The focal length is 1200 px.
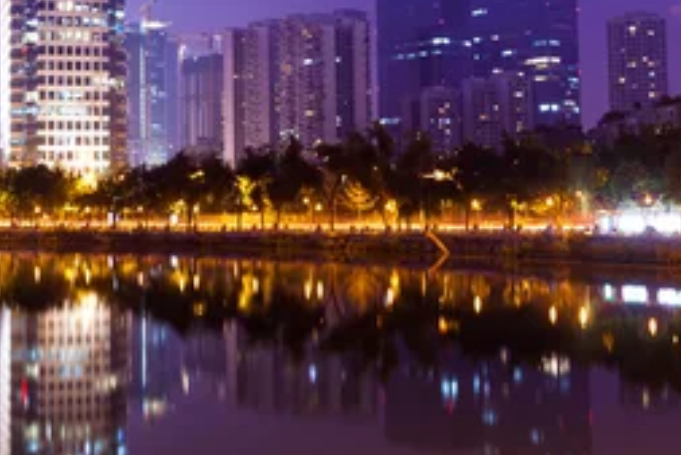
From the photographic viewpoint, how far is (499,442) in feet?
82.1

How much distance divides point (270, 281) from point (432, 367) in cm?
3413

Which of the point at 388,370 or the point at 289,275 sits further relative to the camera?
the point at 289,275

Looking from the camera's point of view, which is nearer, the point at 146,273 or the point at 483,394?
the point at 483,394

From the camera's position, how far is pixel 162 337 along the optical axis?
43.2m

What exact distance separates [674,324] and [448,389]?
15.3m

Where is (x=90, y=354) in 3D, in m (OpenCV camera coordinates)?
(-8.20, 4.13, 39.11)

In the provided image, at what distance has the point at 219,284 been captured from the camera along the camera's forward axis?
6720 centimetres

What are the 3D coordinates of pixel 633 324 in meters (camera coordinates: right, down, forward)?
(10.38, 3.38, 44.02)

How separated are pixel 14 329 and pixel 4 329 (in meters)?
0.46

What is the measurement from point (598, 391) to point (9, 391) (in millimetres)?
15206

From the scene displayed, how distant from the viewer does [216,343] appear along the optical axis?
4157 centimetres

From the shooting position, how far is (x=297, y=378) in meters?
33.9

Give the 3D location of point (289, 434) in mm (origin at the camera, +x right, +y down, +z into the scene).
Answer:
(-1140, 4478, 26478)

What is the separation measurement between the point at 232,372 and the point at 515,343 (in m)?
9.83

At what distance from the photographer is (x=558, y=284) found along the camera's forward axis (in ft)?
203

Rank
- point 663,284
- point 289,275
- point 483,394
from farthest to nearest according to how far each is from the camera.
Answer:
point 289,275
point 663,284
point 483,394

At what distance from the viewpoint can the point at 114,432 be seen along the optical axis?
1049 inches

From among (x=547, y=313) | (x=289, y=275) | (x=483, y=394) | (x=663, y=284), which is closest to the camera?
(x=483, y=394)

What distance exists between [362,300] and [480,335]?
14.5 meters

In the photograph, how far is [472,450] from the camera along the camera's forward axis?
24.4 metres

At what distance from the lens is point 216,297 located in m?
58.8

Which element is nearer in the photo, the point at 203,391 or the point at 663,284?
the point at 203,391
